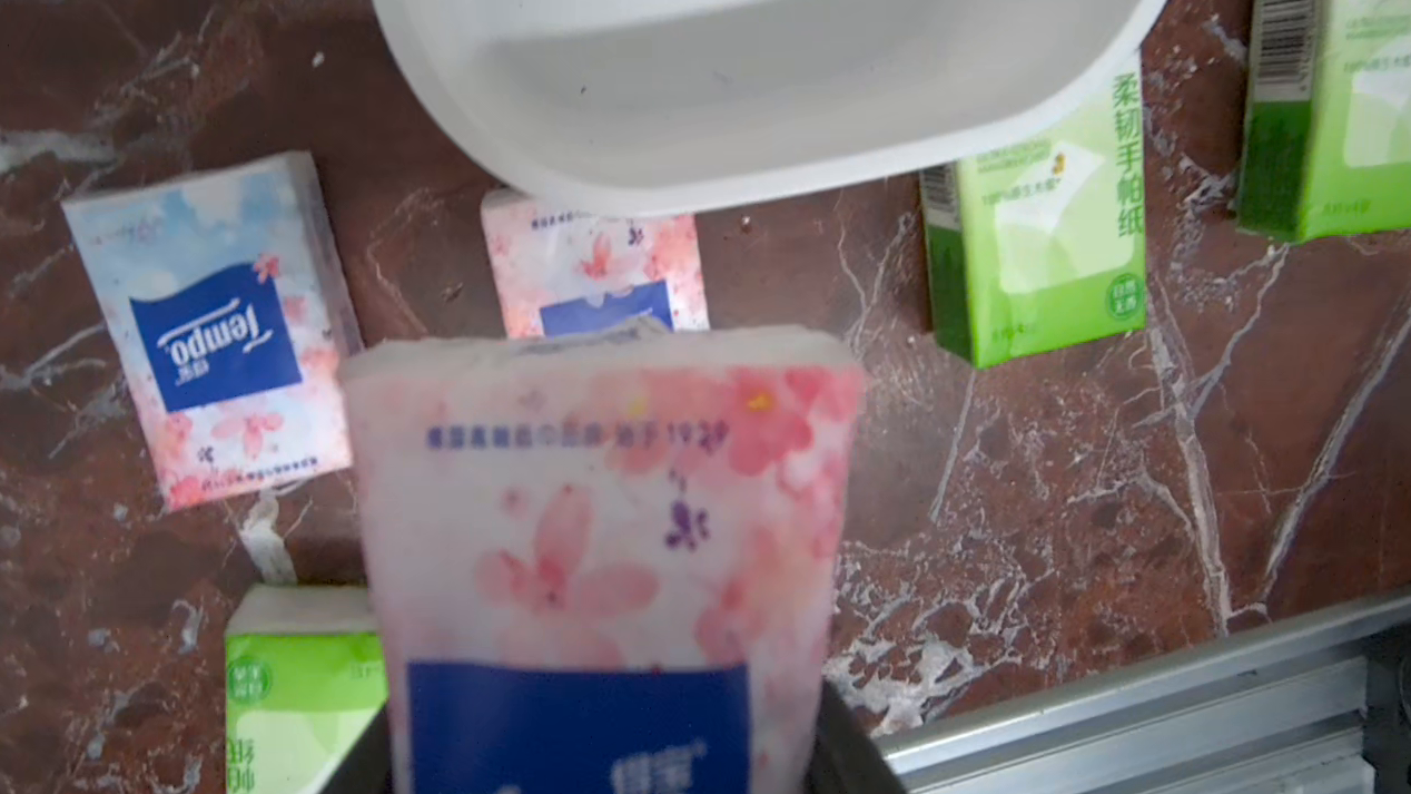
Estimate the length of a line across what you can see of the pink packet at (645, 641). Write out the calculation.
True size ≈ 4.2 cm
Edge pixels: (383, 640), (826, 642)
Size in the image = √((826 − 383)² + (642 − 640)²) = 443 px
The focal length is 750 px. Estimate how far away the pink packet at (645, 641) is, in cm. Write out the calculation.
Depth = focal length × true size ÷ size in the image = 750 × 4.2 ÷ 443 = 7.1 cm
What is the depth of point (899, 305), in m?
0.229
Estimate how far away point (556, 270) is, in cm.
18.5
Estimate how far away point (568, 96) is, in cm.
20.1
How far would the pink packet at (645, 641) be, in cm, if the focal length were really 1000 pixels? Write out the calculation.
Depth = focal length × true size ÷ size in the image = 1000 × 4.2 ÷ 443 = 9.5 cm
